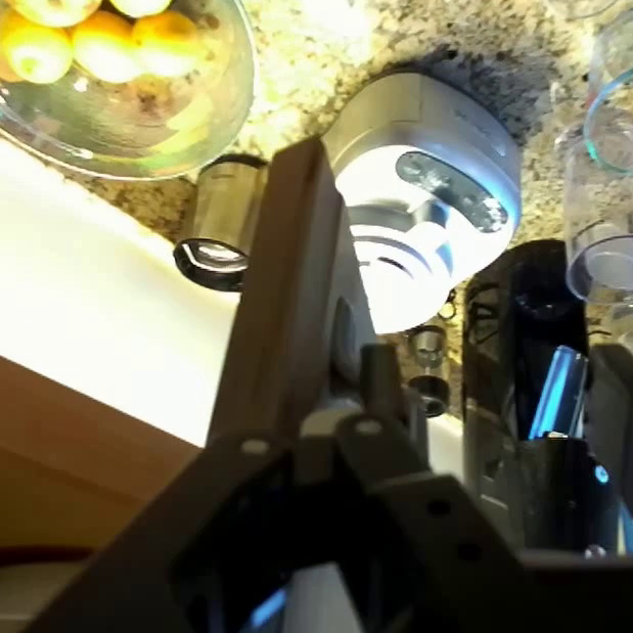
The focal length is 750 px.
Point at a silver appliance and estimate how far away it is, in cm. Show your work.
Position in the image: (421, 147)
Opposite edges: (401, 72), (458, 284)
Span in pixels = sqrt((458 - 401)**2 + (284 - 72)**2) = 220 px
True span ~ 21.6 cm
Depth = focal length * true span / span in pixels = 750 * 21.6 / 220 = 73.6 cm
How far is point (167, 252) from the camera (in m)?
0.844
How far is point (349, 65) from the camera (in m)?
0.749
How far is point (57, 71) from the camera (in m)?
0.690
